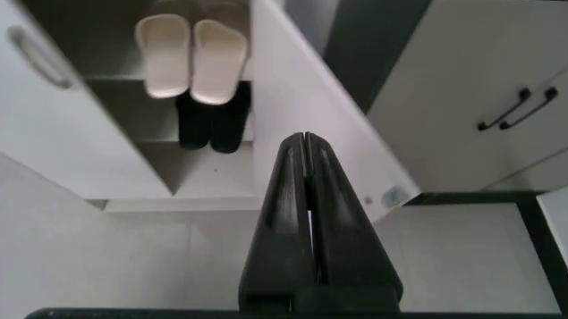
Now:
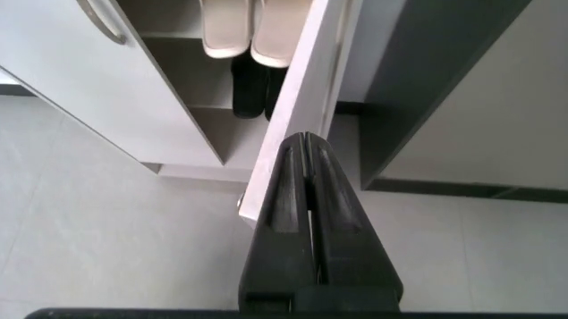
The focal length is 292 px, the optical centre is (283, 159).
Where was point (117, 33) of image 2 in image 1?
[61, 79]
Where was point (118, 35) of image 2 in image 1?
[62, 81]
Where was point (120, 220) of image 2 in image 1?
[61, 263]
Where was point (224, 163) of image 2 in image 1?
[173, 193]
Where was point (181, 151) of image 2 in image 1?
[128, 185]
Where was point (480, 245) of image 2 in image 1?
[415, 248]
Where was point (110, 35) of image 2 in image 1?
[54, 81]
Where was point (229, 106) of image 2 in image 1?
[175, 139]
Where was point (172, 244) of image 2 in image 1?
[121, 282]
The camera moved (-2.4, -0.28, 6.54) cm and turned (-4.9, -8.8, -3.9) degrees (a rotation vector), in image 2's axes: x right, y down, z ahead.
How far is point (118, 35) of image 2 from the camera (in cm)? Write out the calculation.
Match in image 1: (62, 81)
Lens distortion: small
With the camera's turn undone = (62, 81) rotated by (4.9, 8.8, 3.9) degrees = (127, 50)
Shift in y = 50 - 35 = 15 px
Pixels from centre = 50 - 159 = -109 px
Depth = (focal length × move down - pixels from centre × move ahead) / shift = (292 × (-0.28) - (-109) × 6.54) / 15 = (-81.76 - (-712.86)) / 15 = 631.1 / 15 = 42.1 cm
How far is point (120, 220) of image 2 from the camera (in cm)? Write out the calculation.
Match in image 1: (61, 263)
Lens distortion: small
With the camera's turn undone = (61, 263) rotated by (4.9, 8.8, 3.9) degrees = (124, 215)
Shift in y = 215 - 220 = -5 px, too small to triangulate
Depth ≈ 108.5 cm
